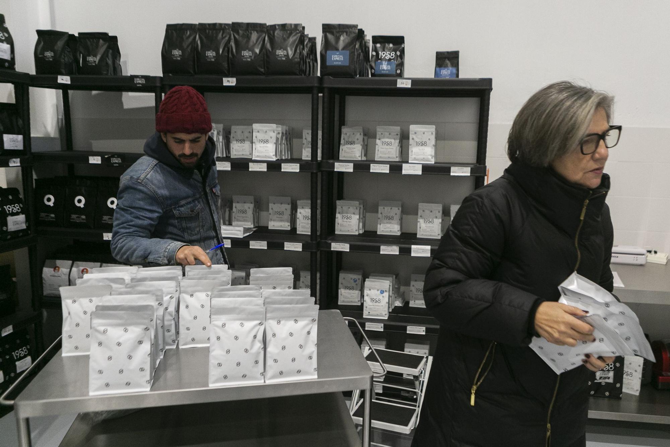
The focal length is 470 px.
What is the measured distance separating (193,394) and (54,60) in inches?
118

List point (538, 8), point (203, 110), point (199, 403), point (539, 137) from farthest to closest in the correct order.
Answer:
point (538, 8), point (203, 110), point (199, 403), point (539, 137)

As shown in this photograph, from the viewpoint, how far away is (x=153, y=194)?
1.92 metres

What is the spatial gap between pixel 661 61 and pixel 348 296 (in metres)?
2.65

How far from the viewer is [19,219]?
3213 millimetres

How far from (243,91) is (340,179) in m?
0.98

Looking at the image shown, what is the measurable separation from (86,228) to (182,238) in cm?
176

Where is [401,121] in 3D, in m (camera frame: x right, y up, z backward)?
(0.49, 0.75, -3.49)

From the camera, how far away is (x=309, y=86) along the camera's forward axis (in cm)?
302

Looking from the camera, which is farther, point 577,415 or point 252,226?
point 252,226

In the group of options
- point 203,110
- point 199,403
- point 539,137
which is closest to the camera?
point 539,137

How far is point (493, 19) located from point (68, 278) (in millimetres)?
3556

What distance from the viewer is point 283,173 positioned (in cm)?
368

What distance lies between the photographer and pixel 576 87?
1231 mm

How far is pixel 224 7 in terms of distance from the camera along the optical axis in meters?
3.57

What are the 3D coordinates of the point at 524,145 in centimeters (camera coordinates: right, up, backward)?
(50, 21, -126)

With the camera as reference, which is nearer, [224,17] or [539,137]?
[539,137]

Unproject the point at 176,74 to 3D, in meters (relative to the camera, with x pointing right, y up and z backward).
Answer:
(-1.06, 0.99, -3.16)

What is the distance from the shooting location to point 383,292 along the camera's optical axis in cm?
319

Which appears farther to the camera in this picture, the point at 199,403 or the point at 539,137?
the point at 199,403

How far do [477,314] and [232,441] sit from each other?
2.64 feet

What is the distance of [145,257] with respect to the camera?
5.88ft

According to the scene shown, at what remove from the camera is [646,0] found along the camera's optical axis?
124 inches
